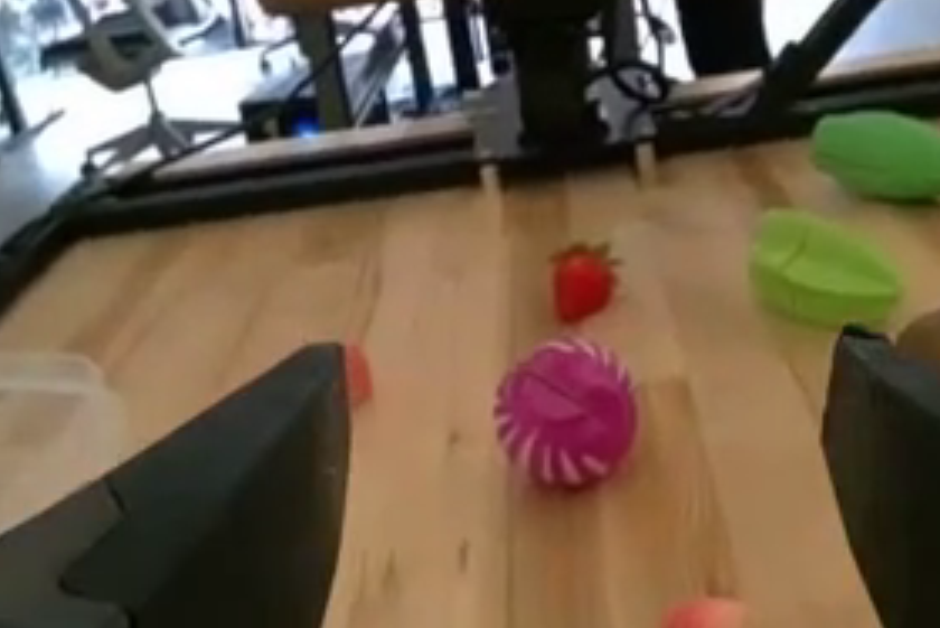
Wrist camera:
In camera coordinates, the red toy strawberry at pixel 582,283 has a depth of 21.5 inches.
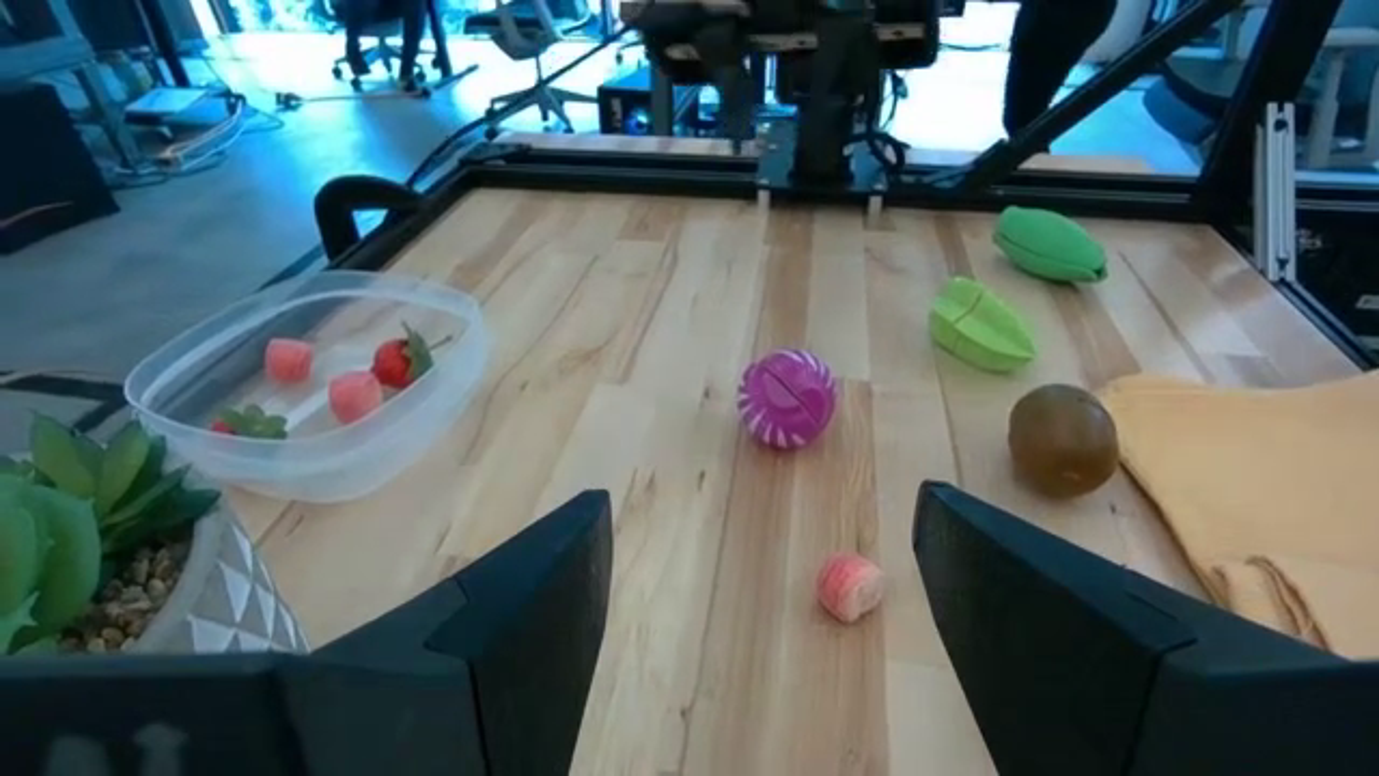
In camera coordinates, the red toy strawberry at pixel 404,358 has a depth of 16.7 inches.
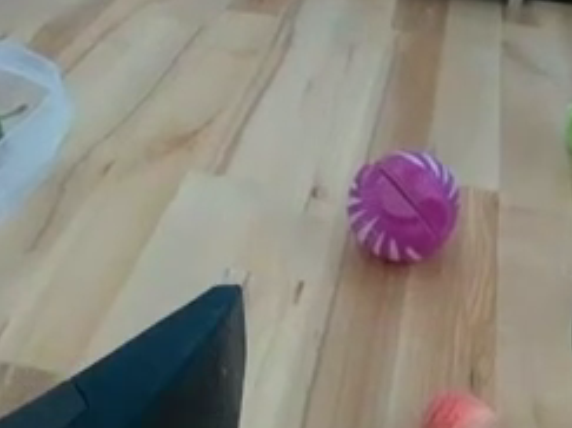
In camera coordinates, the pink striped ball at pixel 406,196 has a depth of 14.3 inches.
